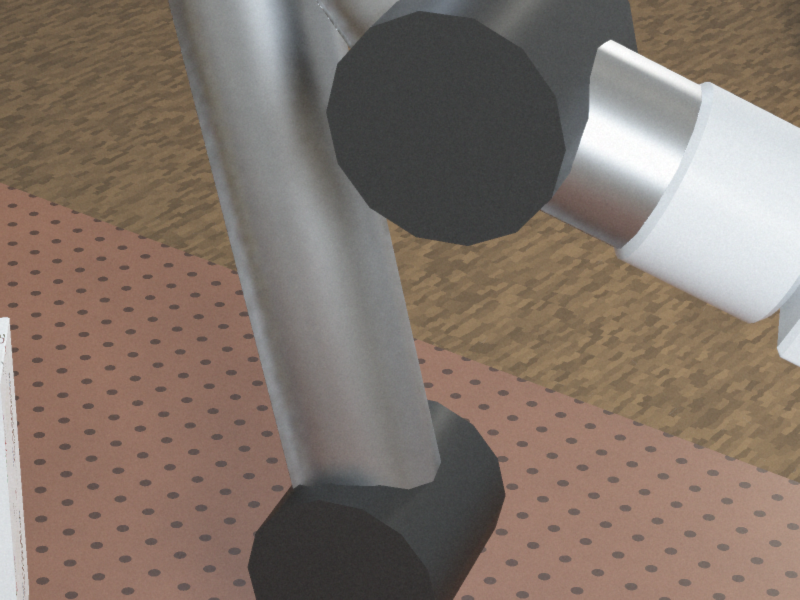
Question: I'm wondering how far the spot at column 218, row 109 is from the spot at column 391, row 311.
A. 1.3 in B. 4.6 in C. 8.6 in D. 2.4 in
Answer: B

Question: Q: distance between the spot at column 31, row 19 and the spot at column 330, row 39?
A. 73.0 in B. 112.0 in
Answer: B

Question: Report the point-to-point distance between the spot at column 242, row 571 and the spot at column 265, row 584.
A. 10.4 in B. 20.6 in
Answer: A

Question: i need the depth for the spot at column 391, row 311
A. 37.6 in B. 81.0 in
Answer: A

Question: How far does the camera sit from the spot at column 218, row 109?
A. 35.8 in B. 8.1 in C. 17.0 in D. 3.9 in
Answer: A

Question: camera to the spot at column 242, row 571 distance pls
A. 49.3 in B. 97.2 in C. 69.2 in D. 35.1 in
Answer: A

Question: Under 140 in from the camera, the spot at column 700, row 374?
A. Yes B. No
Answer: A

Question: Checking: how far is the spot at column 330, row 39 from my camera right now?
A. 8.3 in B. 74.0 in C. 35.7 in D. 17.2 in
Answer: C

